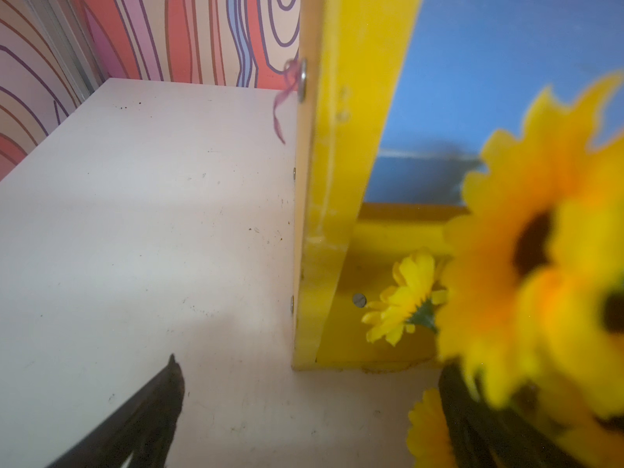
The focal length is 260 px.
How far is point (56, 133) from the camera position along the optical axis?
0.272 m

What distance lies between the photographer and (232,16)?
0.335m

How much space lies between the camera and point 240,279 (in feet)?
0.617

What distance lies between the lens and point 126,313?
167 mm

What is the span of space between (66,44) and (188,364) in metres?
0.419

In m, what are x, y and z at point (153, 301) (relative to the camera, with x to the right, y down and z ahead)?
(-0.105, 0.042, 0.173)

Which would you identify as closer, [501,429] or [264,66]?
[501,429]

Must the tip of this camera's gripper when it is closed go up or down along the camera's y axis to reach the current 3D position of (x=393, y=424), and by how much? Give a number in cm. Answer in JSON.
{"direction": "down", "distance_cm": 4.7}

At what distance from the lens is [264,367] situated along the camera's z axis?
0.509ft

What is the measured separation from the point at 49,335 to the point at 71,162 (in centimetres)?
16.9

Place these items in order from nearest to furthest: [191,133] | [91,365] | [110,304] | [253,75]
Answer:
[91,365] → [110,304] → [191,133] → [253,75]

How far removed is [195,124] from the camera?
303 mm

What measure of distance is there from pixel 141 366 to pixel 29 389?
0.054 metres

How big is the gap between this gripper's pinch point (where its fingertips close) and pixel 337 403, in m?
0.066

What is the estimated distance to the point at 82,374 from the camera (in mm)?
145

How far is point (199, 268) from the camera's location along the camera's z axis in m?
0.190

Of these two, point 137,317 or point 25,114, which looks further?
point 25,114

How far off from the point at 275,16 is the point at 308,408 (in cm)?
40.7

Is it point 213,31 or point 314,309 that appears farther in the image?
point 213,31

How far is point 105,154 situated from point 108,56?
206 millimetres

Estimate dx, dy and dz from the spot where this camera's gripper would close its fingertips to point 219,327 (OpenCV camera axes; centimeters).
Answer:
(-5.8, 0.7, 7.1)

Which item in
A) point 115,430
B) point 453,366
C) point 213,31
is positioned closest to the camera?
point 115,430

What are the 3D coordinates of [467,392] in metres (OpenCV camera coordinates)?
(0.047, 0.045, 0.080)

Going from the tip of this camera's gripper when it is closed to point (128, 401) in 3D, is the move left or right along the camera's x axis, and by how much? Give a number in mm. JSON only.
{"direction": "left", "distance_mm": 51}

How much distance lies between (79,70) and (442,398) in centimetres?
51.1

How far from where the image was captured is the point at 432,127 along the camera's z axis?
56mm

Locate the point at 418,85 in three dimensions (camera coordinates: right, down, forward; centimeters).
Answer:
(2.7, -3.5, 6.6)
